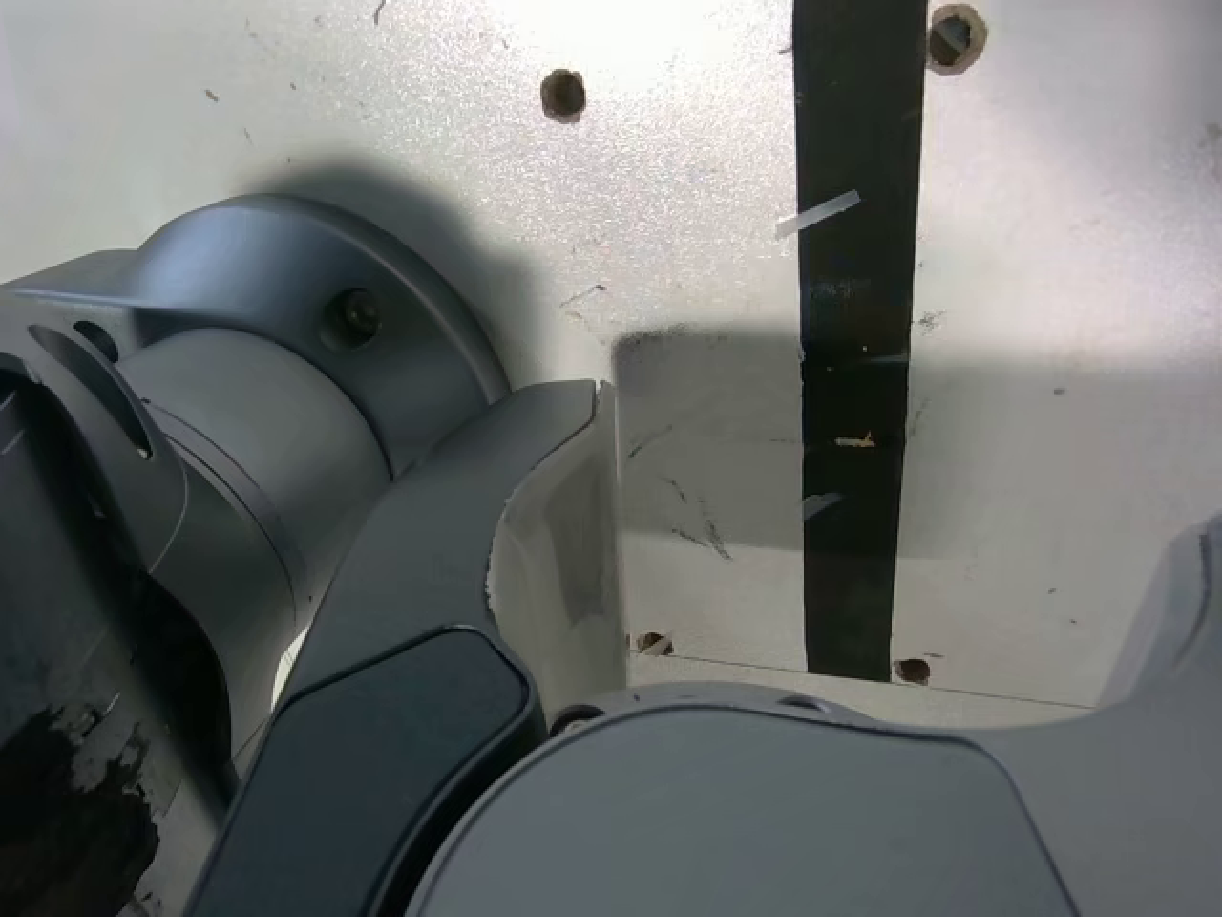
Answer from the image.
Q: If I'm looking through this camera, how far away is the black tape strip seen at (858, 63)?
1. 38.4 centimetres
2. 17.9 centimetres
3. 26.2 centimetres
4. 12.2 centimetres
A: 4.
